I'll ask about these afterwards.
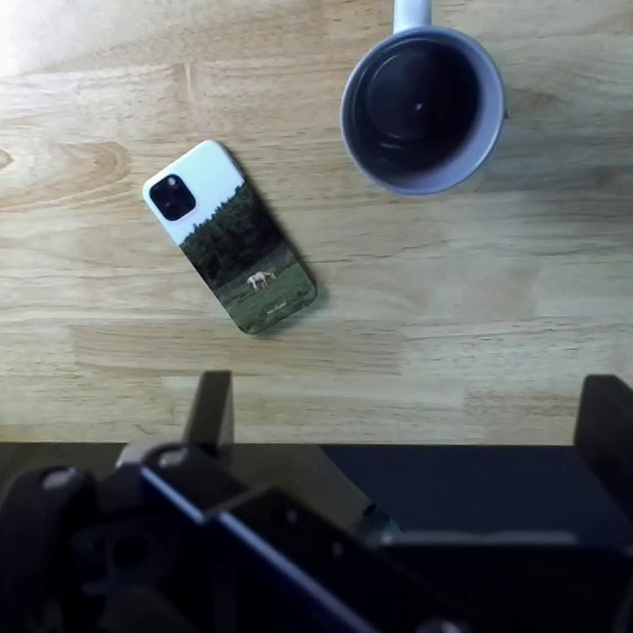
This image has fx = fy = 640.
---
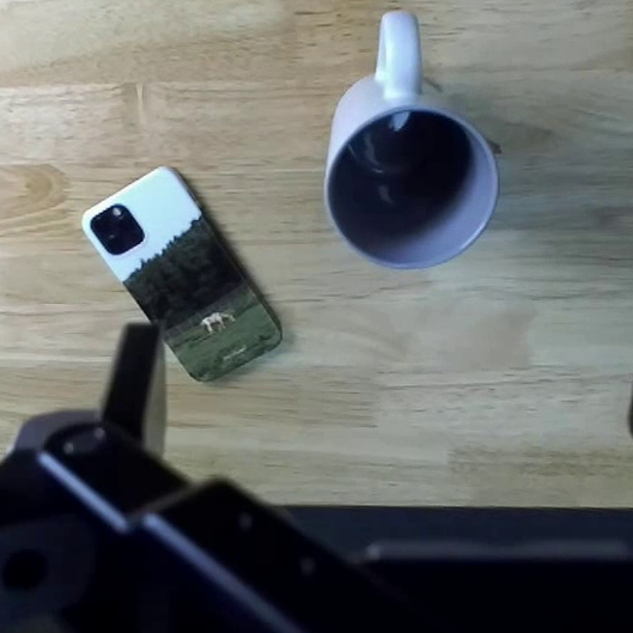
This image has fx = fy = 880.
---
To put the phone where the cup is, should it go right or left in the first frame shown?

right

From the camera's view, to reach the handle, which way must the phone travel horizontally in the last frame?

right

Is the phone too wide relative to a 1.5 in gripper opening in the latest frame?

yes

